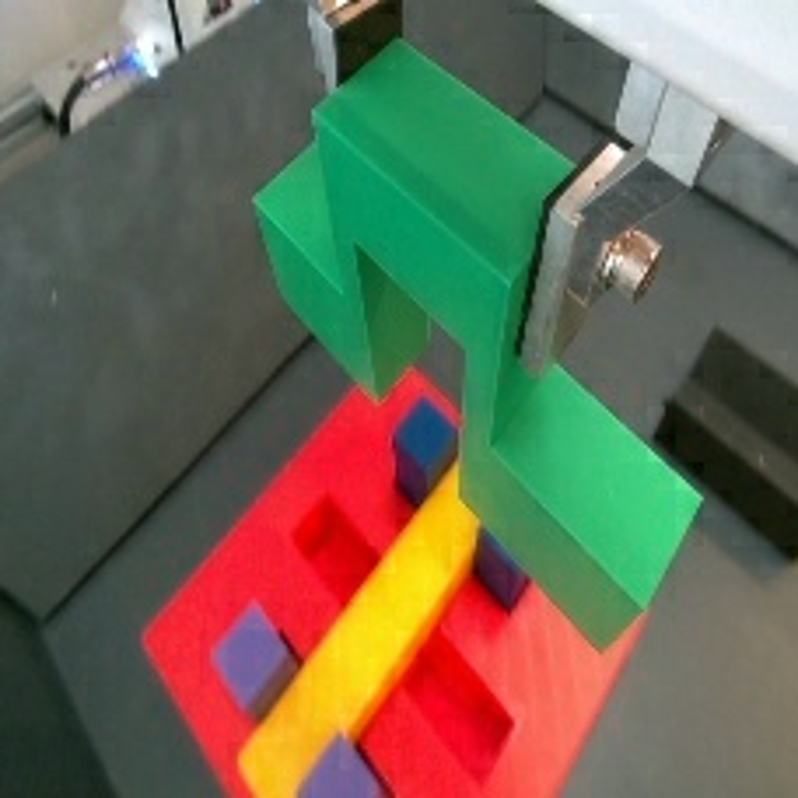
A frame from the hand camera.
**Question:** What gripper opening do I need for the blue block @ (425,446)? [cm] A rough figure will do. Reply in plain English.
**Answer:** Edge to edge, the blue block @ (425,446) spans 3cm.

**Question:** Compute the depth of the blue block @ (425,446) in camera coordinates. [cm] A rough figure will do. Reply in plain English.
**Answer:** The blue block @ (425,446) has a depth from the camera of 34cm.

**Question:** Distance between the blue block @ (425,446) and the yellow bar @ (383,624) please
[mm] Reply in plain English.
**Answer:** Straight-line distance, the blue block @ (425,446) to the yellow bar @ (383,624): 82mm.

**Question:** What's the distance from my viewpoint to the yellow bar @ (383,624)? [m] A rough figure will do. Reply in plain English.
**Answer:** Looking through the camera, the yellow bar @ (383,624) is about 0.32m away.

